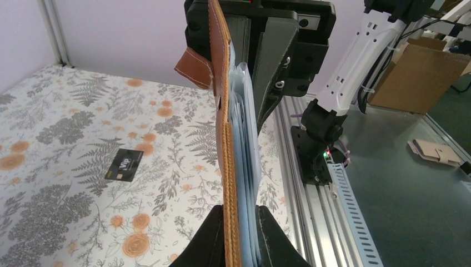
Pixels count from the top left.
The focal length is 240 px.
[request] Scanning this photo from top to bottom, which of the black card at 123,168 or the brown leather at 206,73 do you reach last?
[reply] The black card.
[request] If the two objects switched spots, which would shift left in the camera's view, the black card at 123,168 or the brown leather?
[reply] The brown leather.
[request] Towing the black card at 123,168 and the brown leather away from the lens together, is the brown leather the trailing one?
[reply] Yes.
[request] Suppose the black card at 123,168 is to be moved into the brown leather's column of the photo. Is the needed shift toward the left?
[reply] No.
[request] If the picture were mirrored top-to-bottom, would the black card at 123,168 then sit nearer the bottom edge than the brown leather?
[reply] No.
